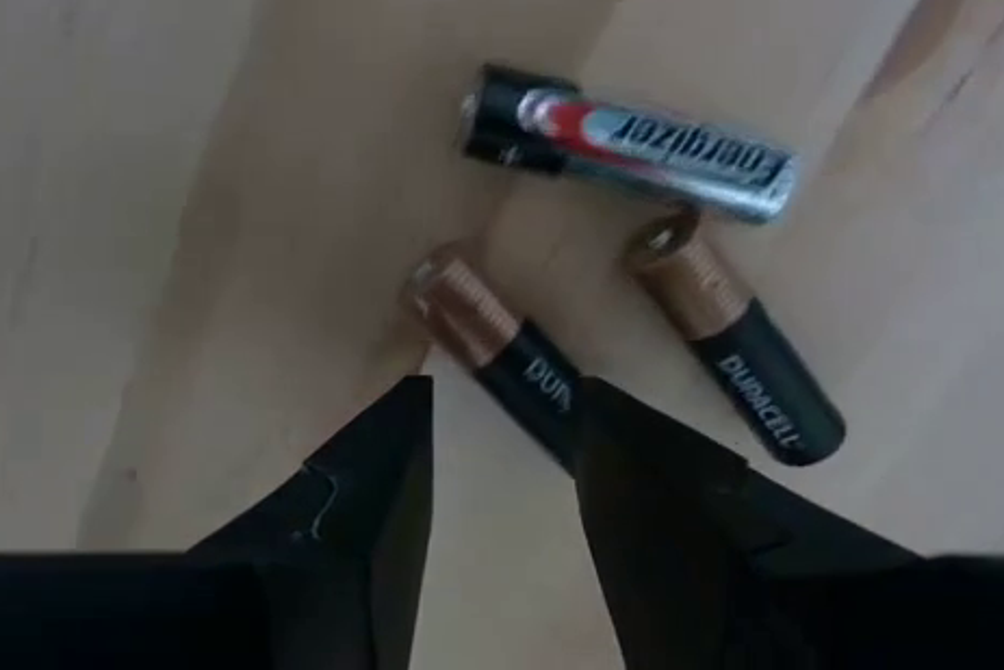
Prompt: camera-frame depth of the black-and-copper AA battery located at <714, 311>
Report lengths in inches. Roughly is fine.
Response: 4in

